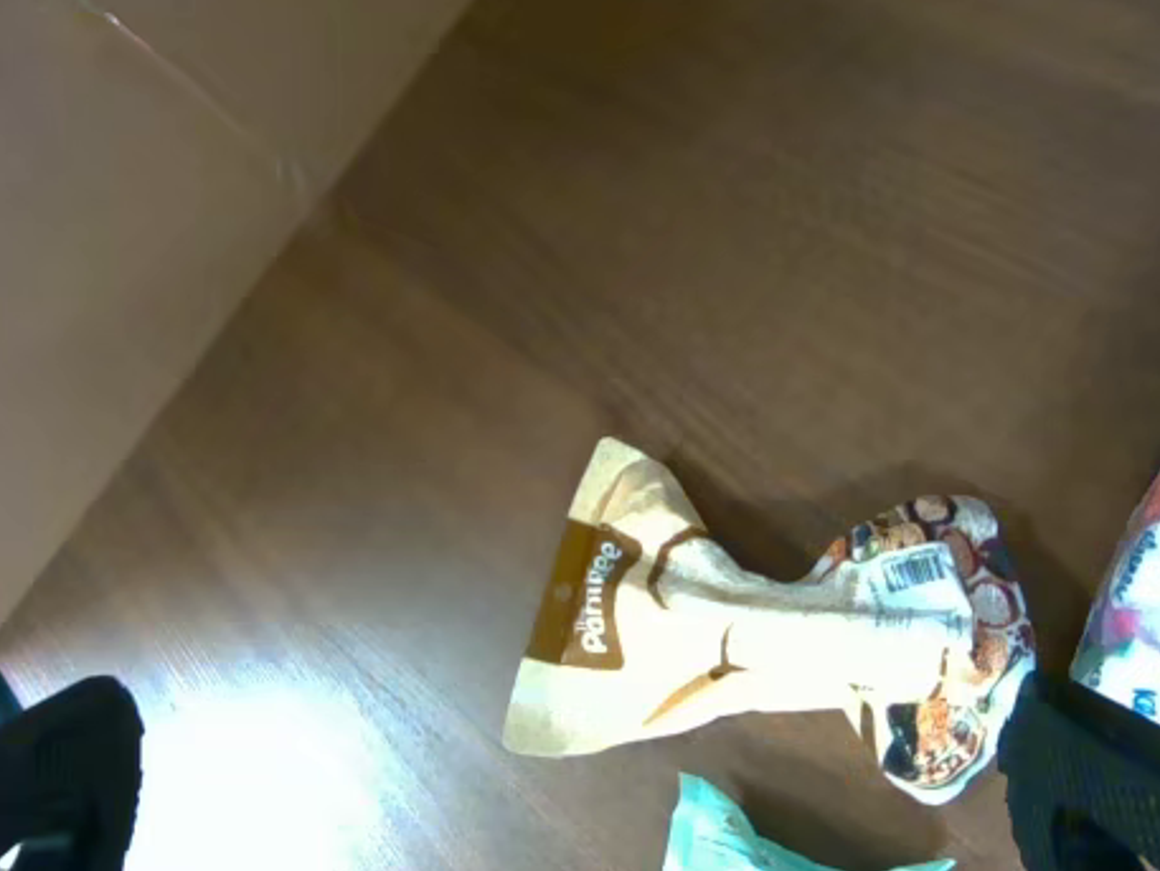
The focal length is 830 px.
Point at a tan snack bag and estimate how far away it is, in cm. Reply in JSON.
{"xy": [678, 643], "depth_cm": 36.0}
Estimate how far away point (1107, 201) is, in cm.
38.9
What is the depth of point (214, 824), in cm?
46.4
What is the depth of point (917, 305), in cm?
40.6
